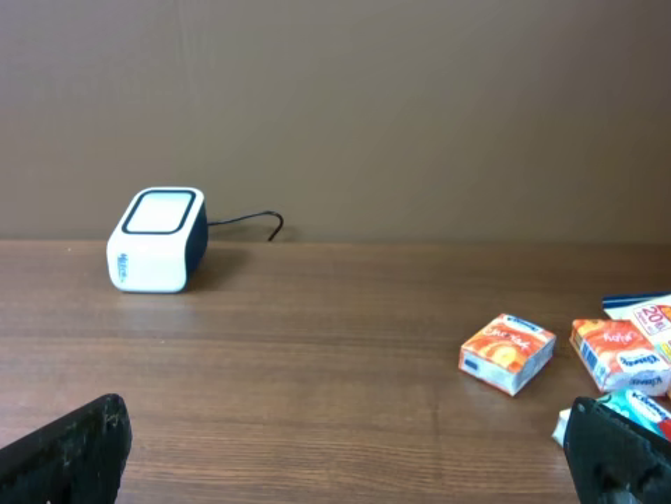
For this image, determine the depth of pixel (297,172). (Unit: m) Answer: 0.610
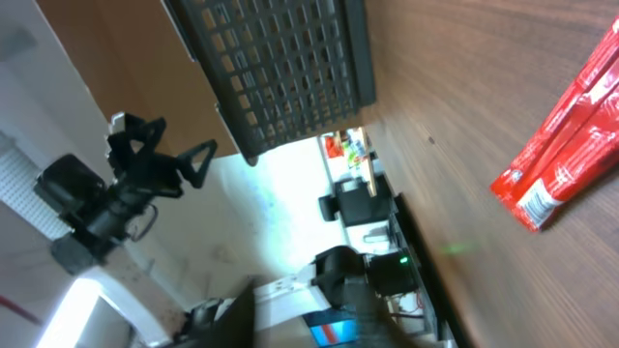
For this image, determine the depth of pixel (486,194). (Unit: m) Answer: 0.224
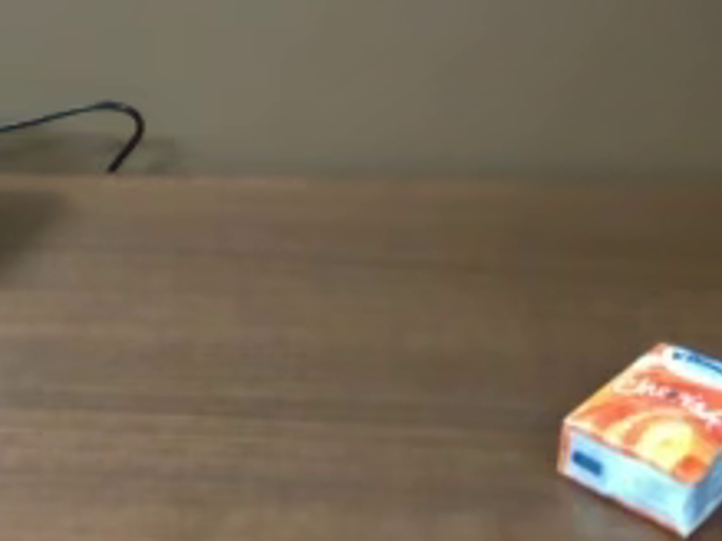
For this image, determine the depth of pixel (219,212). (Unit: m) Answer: 0.587
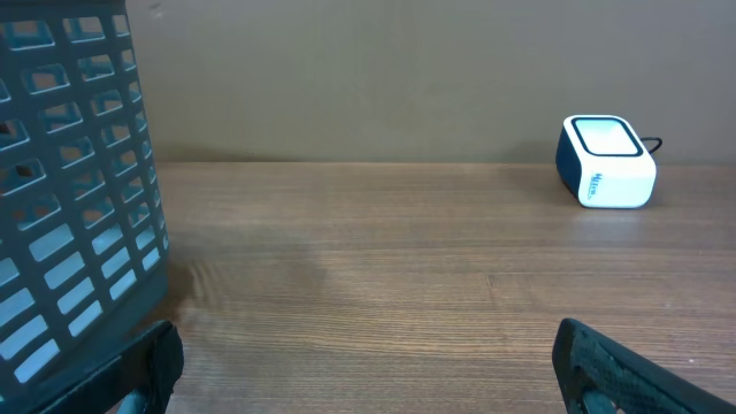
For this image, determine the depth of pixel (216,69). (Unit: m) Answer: 0.587
